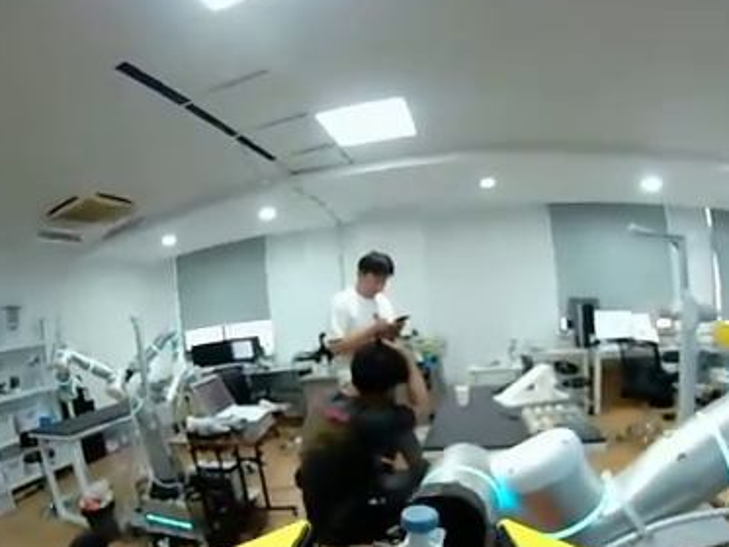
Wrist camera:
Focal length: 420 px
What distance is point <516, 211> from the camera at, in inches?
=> It's roughly 193.6 in from the lens.
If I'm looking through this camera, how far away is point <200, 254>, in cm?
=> It's roughly 585.5 cm from the lens.
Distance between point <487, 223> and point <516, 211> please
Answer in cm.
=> Somewhere around 40.8 cm.
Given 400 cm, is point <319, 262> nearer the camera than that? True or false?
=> False
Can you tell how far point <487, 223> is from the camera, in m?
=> About 4.973 m.
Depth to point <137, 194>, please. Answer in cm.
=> Its depth is about 337.8 cm.
